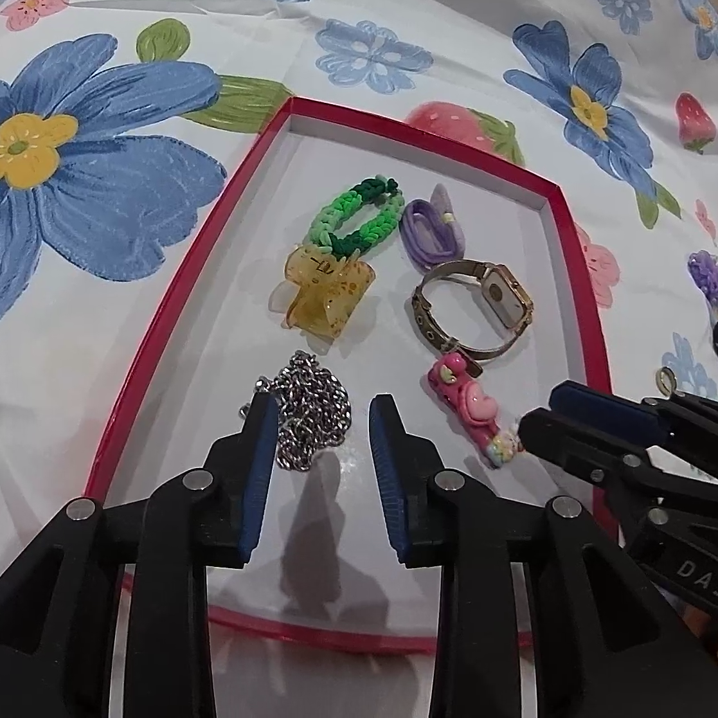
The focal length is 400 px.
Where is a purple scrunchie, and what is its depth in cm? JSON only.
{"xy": [431, 240], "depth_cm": 21.7}
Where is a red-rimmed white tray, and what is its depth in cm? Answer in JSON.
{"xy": [324, 580], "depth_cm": 12.4}
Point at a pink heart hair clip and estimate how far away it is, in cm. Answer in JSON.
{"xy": [460, 391], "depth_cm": 16.7}
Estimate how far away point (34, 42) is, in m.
0.23
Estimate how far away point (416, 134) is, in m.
0.26
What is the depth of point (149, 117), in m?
0.22
